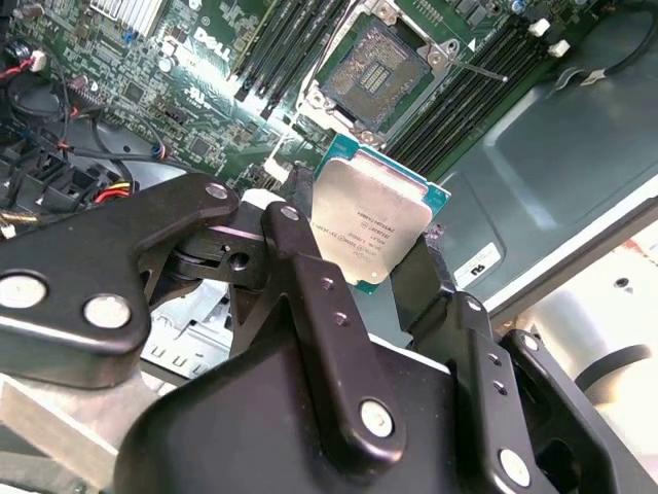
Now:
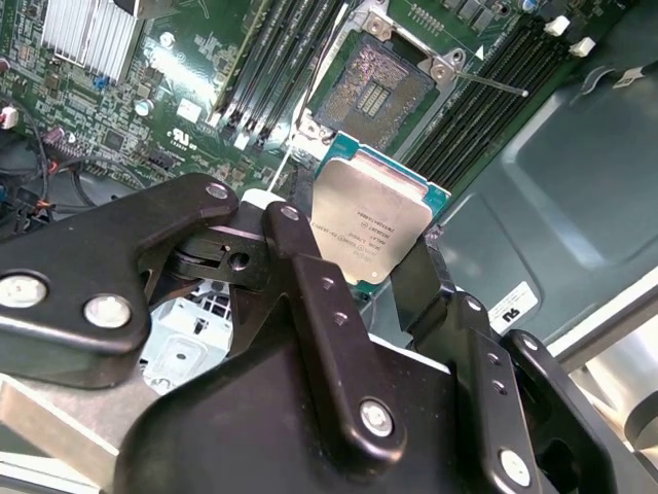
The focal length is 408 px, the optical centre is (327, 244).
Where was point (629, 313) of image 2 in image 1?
[570, 261]
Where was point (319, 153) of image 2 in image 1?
[322, 122]
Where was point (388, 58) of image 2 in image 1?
[391, 41]
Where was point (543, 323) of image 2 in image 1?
[502, 274]
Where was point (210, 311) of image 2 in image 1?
hidden
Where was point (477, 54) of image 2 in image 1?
[469, 45]
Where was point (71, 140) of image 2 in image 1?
[93, 88]
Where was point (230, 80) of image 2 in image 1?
[249, 46]
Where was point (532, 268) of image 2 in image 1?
[498, 231]
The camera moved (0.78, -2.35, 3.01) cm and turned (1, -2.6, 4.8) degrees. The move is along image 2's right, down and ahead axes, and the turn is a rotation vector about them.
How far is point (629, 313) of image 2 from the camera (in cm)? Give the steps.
Match in image 1: (570, 261)
Lens distortion: small
With the camera's turn undone = (570, 261) rotated by (-1, 2.6, -4.8) degrees = (597, 247)
Shift in y = 247 - 313 = -66 px
Pixels from centre = 247 - 244 = 3 px
Depth = (focal length * move down - pixels from centre * move ahead) / shift = (408 * (-2.35) - 3 * 3.01) / (-66) = (-958.8 - 9.03) / (-66) = -967.83 / (-66) = 14.7 cm
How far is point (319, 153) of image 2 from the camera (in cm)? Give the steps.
Match in image 1: (322, 122)
Lens distortion: small
With the camera's turn undone = (322, 122) rotated by (-1, 2.6, -4.8) degrees = (331, 130)
Shift in y = 130 - 153 = -23 px
Pixels from centre = 130 - 244 = -114 px
Depth = (focal length * move down - pixels from centre * move ahead) / shift = (408 * (-2.35) - (-114) * 3.01) / (-23) = (-958.8 - (-343.14)) / (-23) = -615.66 / (-23) = 26.8 cm
